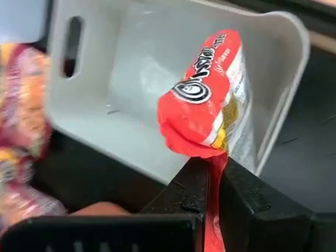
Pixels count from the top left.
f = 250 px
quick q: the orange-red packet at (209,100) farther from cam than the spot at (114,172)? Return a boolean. false
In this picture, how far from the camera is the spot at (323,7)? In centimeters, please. ~18.2 centimeters
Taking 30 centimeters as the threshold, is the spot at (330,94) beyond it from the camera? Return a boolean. false
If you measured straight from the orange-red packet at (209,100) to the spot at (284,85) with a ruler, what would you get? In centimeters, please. ~15.1 centimeters
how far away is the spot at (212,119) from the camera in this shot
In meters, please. ~0.084 meters
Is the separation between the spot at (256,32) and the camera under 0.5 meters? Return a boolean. true
